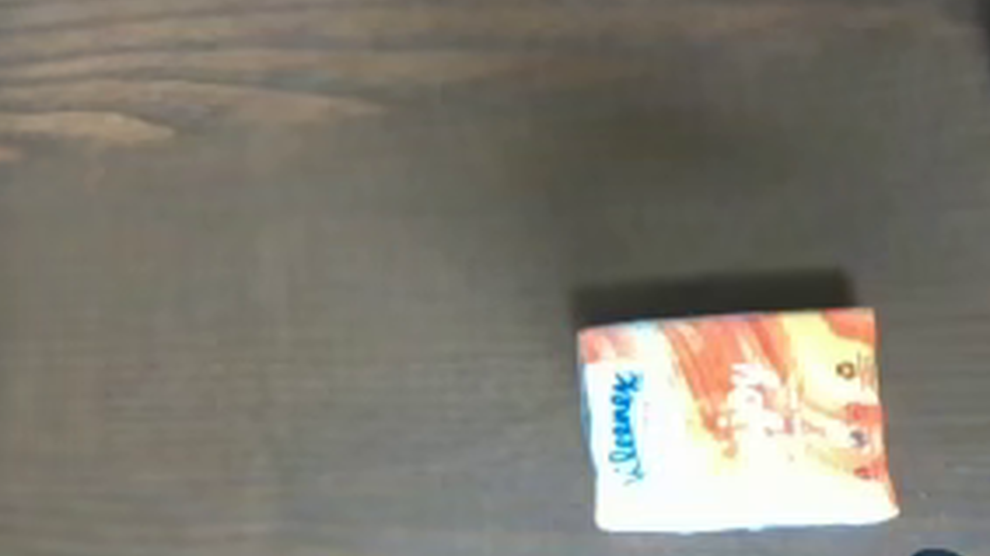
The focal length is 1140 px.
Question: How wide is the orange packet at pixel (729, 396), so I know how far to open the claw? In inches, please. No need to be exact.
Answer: 3 in

